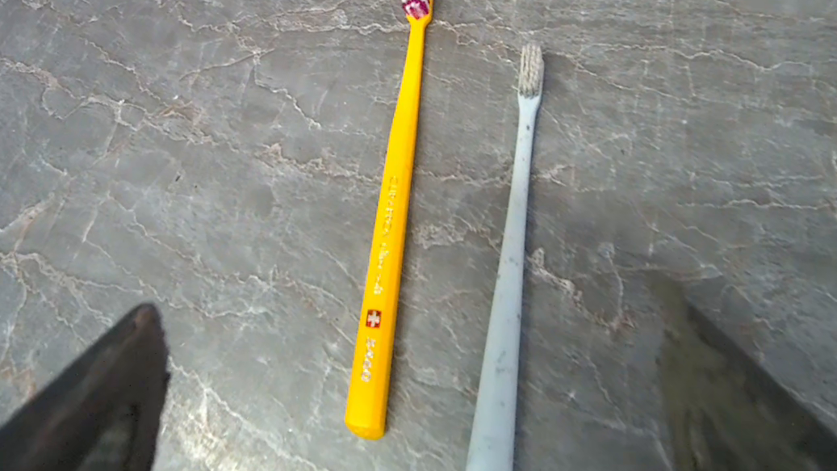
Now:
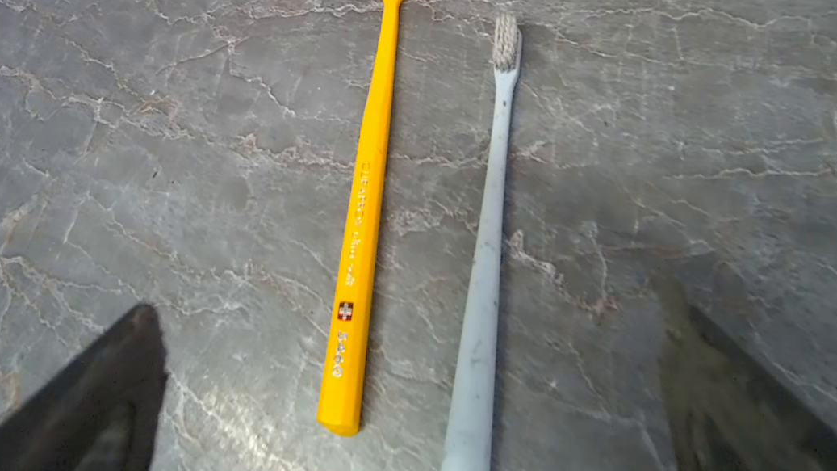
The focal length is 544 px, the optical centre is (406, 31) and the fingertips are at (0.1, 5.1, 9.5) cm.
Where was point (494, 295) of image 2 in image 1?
[518, 309]
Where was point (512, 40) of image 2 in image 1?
[536, 68]
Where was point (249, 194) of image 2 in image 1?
[274, 202]
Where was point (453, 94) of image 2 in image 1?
[477, 116]
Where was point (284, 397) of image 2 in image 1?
[308, 400]
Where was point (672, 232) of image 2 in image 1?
[684, 256]
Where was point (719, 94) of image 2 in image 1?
[728, 129]
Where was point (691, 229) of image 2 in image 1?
[701, 254]
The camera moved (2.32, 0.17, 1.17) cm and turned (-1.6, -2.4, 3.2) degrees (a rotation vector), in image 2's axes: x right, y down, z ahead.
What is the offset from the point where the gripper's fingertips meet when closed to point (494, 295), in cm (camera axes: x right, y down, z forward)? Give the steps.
Match in image 1: (518, 309)
Lens distortion: small
Corrected for the turn = (518, 309) rotated by (1.6, 2.4, -3.2) degrees = (555, 286)
Disparity in x = 555 − 494 = 61 px
Pixels from centre = 555 − 406 = 149 px
Depth = (focal length × move right − pixels from centre × move ahead) / disparity = (544 × 2.32 − 149 × 1.17) / 61 = (1262.08 − 174.33) / 61 = 1087.75 / 61 = 17.8 cm
Right of the camera ≈ 2.9 cm
Down from the camera ≈ 8.1 cm
From the fingertips = (right, down, depth) − fingertips = (2.9, 8.1, 17.8) − (0.1, 5.1, 9.5) = (2.8, 3.0, 8.3) cm
Between the fingers? no
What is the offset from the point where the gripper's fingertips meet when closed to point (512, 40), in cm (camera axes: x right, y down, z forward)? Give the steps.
Match in image 1: (536, 68)
Lens distortion: small
Corrected for the turn = (536, 68) rotated by (1.6, 2.4, -3.2) degrees = (562, 45)
Disparity in x = 562 − 512 = 50 px
Pixels from centre = 562 − 406 = 156 px
Depth = (focal length × move right − pixels from centre × move ahead) / disparity = (544 × 2.32 − 156 × 1.17) / 50 = (1262.08 − 182.52) / 50 = 1079.56 / 50 = 21.6 cm
Right of the camera = (x − centre x) × depth / focal length = (512 − 406) × 21.6 / 544 = 4.2 cm
Down from the camera = (y − centre y) × depth / focal length = (40 − 31) × 21.6 / 544 = 0.4 cm
From the fingertips = (right, down, depth) − fingertips = (4.2, 0.4, 21.6) − (0.1, 5.1, 9.5) = (4.1, -4.7, 12.1) cm
Between the fingers? no
